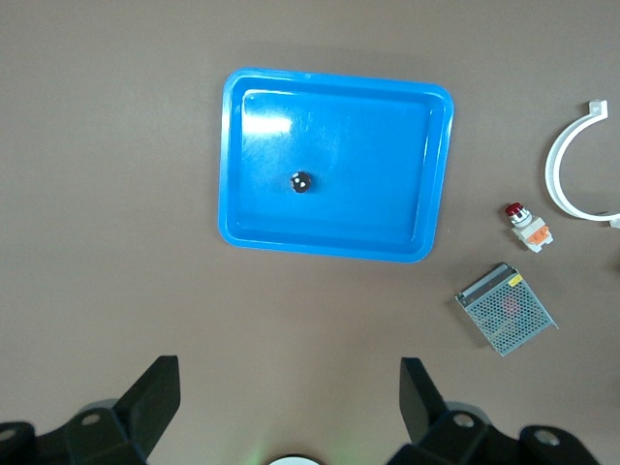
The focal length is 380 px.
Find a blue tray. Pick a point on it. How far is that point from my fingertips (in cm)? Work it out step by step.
Where the fingertips would meet: pixel (289, 378), depth ≈ 16.4 cm
Blue tray: pixel (369, 139), depth ≈ 57.6 cm
Ahead = object depth − fingertip depth = 57.6 − 16.4 = 41.2 cm
Right of the fingertips ≈ 9.7 cm
Down from the fingertips ≈ -21.1 cm
Distance = √(ahead² + right² + down²) = √(41.2² + 9.7² + (-21.1)²) = 47.3 cm
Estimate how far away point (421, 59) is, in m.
0.551
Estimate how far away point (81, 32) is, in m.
0.553
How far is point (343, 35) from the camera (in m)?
0.546
